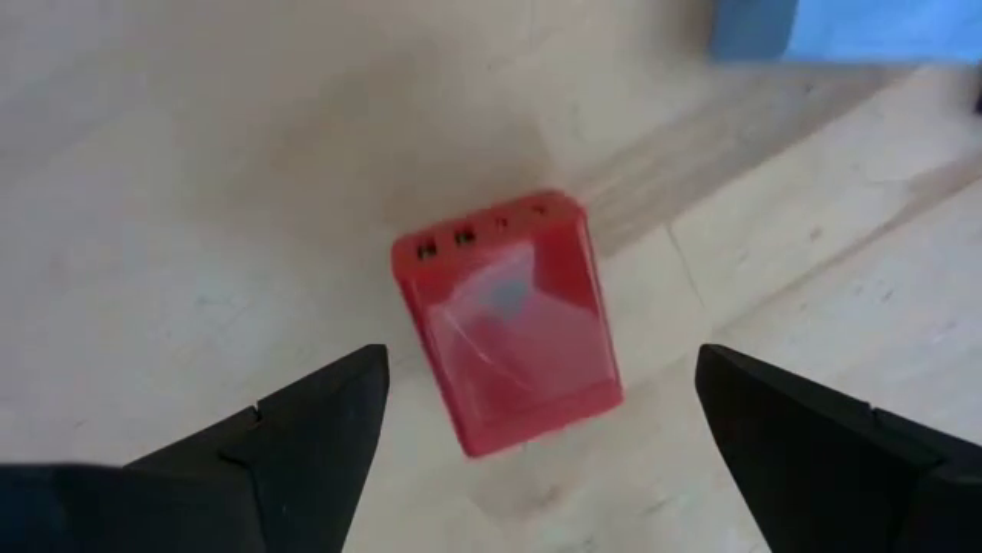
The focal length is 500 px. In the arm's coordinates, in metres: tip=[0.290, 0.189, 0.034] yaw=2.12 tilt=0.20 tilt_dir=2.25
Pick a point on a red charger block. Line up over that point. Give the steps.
Red charger block: pixel (496, 269)
Going straight down, the gripper lands at: (534, 351)
Error right in the image ~ -0.009 m
Error up in the image ~ 0.021 m
Image right, in the arm's axes = (cos(yaw), sin(yaw)) = (cos(2.12), sin(2.12)) = (-0.522, 0.853)
Image up, in the arm's axes = (-sin(yaw), cos(yaw)) = (-0.853, -0.522)
Move = error right * image right + error up * image up = -0.009 * (-0.522, 0.853) + 0.021 * (-0.853, -0.522) = (-0.013, -0.019) m
Target = tip + move = (0.290, 0.189) + (-0.013, -0.019) = (0.277, 0.170) m
Length of the move = sqrt((-0.013)**2 + (-0.019)**2) = 0.023 m
Lined up to begin with (within 0.02 m)? 0.023 >= 0.02, so no
